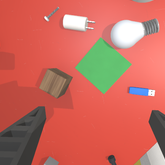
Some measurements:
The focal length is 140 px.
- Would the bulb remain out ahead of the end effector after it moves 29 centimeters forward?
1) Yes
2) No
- 2
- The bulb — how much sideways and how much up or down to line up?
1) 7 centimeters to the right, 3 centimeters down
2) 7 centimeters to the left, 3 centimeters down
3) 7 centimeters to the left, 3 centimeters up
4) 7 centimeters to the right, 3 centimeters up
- 4
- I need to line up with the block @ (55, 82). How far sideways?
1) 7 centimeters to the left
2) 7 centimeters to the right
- 1
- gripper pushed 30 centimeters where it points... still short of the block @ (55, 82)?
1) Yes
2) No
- 2
